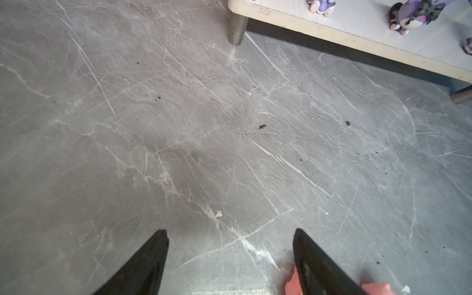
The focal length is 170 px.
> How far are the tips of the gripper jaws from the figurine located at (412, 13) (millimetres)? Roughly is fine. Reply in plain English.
I'd put it at 328 mm.
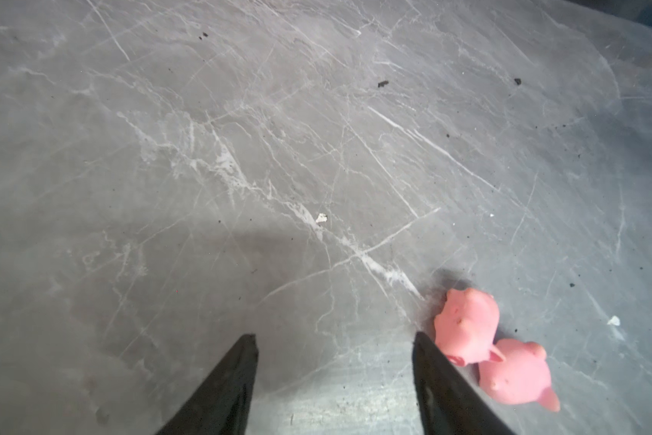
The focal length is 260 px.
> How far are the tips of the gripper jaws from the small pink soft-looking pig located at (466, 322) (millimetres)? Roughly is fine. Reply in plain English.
I'd put it at 94 mm.
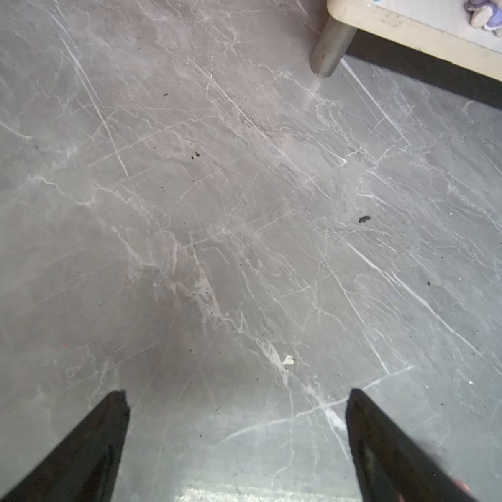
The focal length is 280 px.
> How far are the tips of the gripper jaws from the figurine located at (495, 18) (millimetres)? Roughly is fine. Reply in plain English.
I'd put it at 284 mm.
